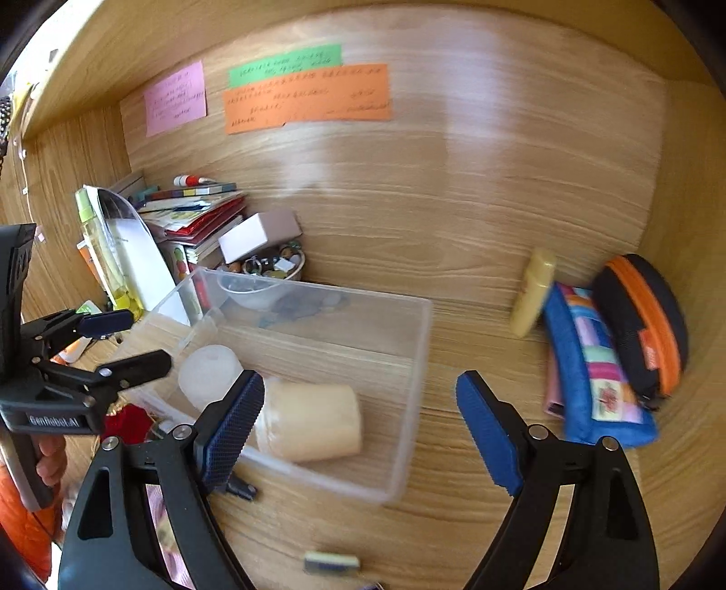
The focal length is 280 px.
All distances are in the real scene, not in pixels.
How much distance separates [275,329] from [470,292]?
0.237 metres

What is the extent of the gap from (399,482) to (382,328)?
0.506 feet

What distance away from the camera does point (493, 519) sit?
143 mm

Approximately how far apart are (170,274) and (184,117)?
0.228 m

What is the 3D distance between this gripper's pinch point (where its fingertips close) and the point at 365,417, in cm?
11.5

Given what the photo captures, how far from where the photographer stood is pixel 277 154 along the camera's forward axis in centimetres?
29.0

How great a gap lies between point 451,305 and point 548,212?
16.5 cm

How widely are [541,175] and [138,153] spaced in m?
0.592

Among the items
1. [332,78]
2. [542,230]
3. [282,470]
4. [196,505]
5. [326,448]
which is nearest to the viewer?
[196,505]

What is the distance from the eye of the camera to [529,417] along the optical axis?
8.20 inches

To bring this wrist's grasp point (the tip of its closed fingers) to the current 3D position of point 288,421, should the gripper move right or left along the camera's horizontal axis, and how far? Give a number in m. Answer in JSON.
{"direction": "left", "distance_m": 0.044}

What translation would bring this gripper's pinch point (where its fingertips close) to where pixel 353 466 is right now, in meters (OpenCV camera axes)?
(-0.005, 0.091, 0.062)

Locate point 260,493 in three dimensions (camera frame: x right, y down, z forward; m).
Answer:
(-0.076, 0.149, 0.170)

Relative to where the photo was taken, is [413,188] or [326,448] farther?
[413,188]

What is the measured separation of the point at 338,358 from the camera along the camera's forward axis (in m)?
0.278

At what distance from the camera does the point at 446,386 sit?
0.807ft

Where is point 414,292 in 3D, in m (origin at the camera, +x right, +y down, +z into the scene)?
(0.071, -0.011, 0.349)

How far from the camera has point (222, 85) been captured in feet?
0.783

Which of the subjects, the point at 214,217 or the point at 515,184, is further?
the point at 214,217

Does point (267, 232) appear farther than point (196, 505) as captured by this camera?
Yes

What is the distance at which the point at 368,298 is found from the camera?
0.792 ft

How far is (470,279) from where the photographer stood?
0.317 m

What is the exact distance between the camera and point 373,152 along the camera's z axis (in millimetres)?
263

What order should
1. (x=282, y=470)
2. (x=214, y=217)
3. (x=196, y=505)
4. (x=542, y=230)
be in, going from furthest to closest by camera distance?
(x=214, y=217) > (x=542, y=230) > (x=282, y=470) > (x=196, y=505)

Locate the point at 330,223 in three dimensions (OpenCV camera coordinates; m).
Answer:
(-0.034, -0.094, 0.327)

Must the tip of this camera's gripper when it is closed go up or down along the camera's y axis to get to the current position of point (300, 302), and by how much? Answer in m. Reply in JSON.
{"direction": "up", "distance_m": 0.035}

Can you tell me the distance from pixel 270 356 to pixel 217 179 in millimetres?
255
